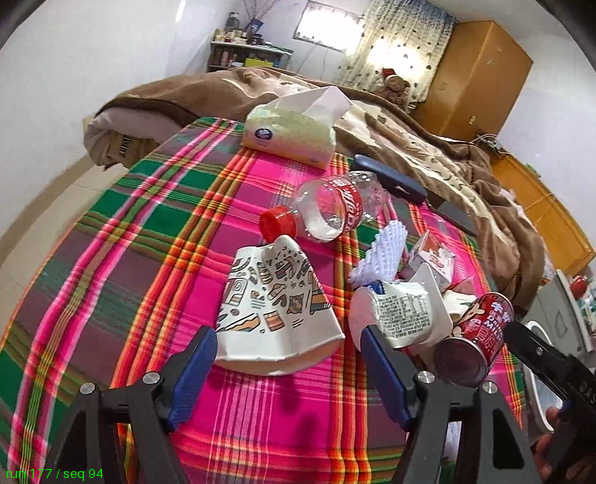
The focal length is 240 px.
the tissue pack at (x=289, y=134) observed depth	31.7 cm
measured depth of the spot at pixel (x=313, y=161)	34.2 cm
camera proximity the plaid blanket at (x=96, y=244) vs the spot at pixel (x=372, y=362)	the spot at pixel (x=372, y=362)
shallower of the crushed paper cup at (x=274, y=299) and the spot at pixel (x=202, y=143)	the crushed paper cup at (x=274, y=299)
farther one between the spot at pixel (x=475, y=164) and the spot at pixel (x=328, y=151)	the spot at pixel (x=475, y=164)
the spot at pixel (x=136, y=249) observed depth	16.4 cm
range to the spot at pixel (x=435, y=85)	175.9 cm
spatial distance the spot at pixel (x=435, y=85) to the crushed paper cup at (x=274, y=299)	268.3 cm
